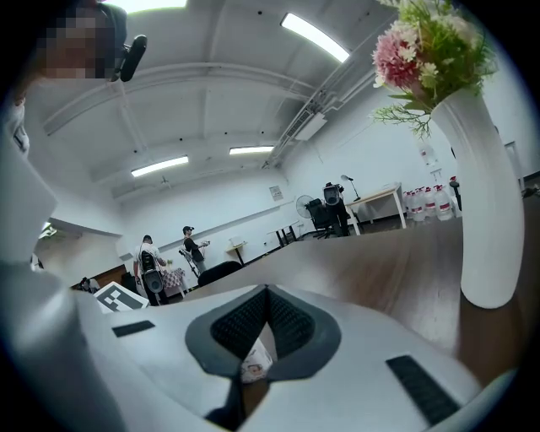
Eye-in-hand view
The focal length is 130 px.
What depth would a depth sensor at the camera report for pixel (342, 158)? approximately 8.6 ft
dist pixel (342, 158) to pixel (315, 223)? approximately 5.7 ft
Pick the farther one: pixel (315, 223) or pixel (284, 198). pixel (284, 198)
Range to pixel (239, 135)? approximately 9.2 ft
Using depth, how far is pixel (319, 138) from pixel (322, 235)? approximately 8.5 ft
